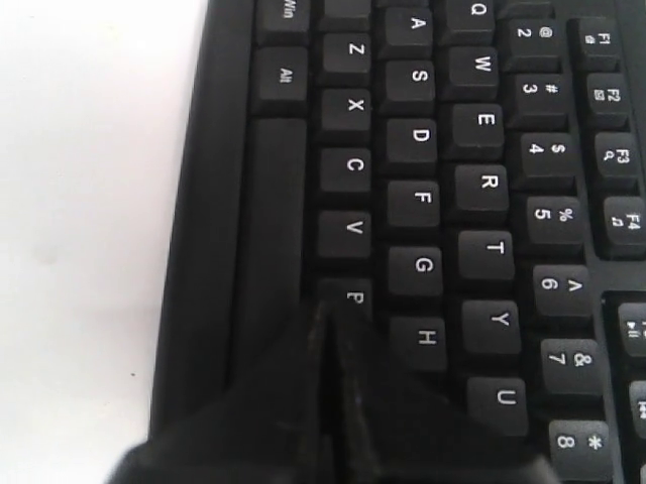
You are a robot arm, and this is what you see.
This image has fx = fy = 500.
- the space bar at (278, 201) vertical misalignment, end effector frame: Up 30 millimetres.
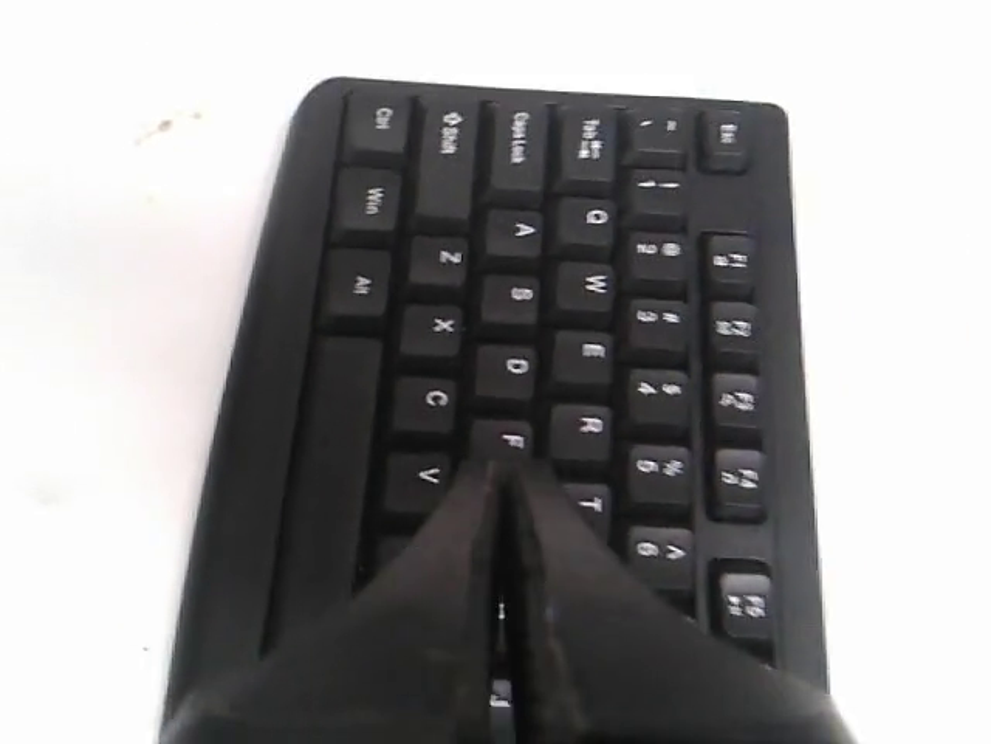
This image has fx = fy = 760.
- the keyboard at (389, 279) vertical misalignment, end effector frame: Up 21 millimetres.
